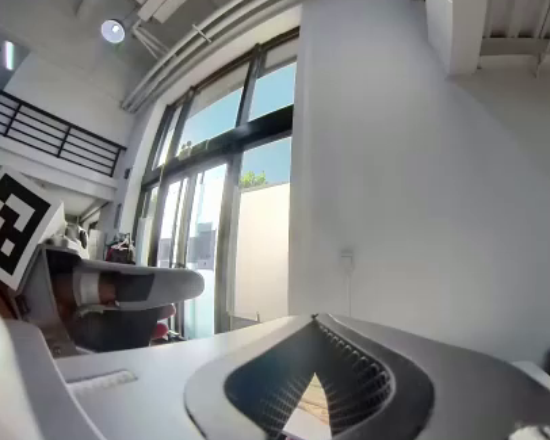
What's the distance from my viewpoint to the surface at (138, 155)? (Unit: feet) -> 12.6 ft
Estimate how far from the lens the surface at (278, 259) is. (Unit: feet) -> 5.6 ft
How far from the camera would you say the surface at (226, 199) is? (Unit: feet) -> 7.2 ft
